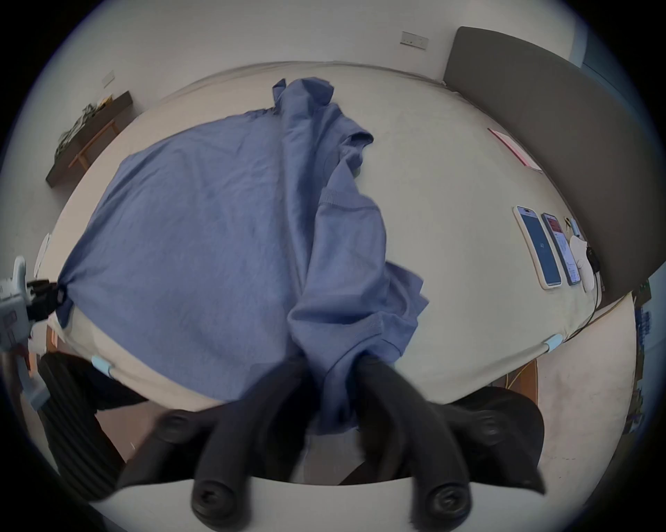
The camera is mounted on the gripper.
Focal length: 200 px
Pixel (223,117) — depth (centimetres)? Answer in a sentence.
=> Looking through the camera, pixel (223,117) is about 33.0 cm away.
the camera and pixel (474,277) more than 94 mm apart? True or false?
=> True.
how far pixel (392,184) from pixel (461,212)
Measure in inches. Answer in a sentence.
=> A straight line from pixel (392,184) to pixel (461,212) would be 4.1 in long.
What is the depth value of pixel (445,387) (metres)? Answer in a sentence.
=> Seen from the camera, pixel (445,387) lies at a depth of 0.146 m.
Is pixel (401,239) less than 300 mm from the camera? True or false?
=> True.
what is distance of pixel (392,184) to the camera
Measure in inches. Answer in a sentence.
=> The depth of pixel (392,184) is 9.3 in.
